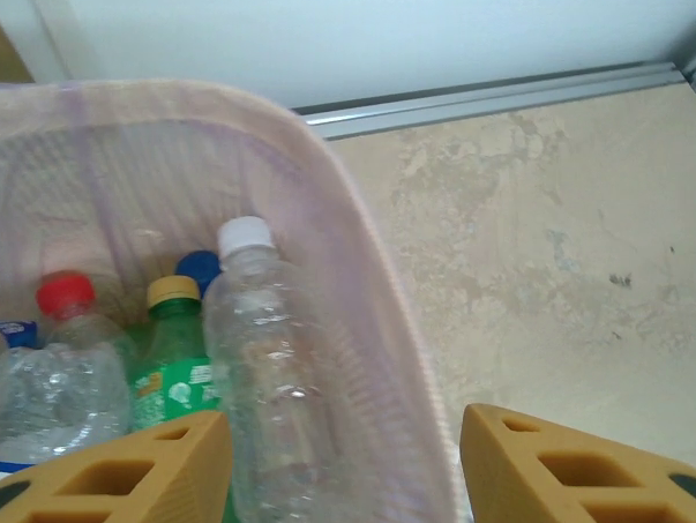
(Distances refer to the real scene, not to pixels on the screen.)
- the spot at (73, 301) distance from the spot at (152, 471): 25 cm.
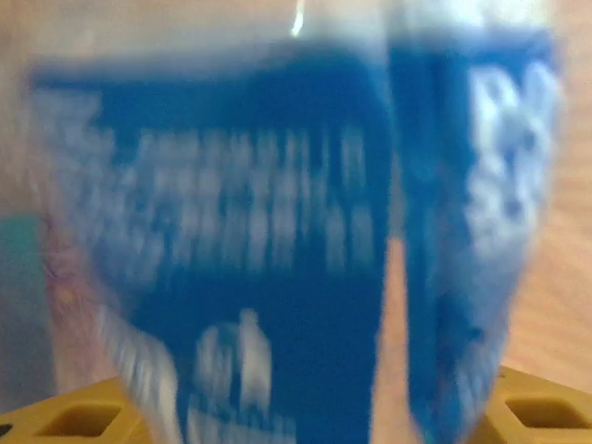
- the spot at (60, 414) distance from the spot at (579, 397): 9 cm.
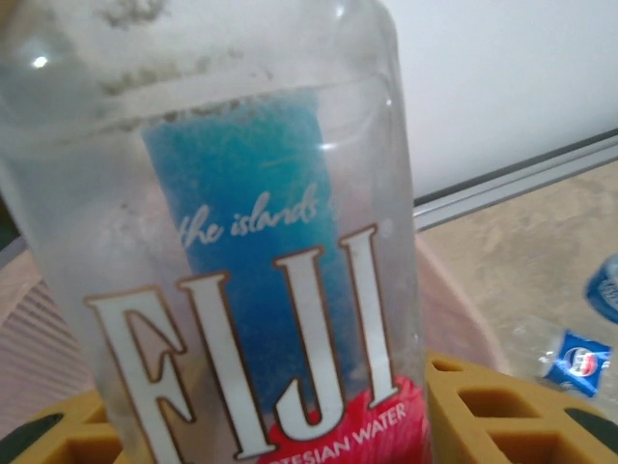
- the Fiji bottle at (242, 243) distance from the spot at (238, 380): 2 cm.
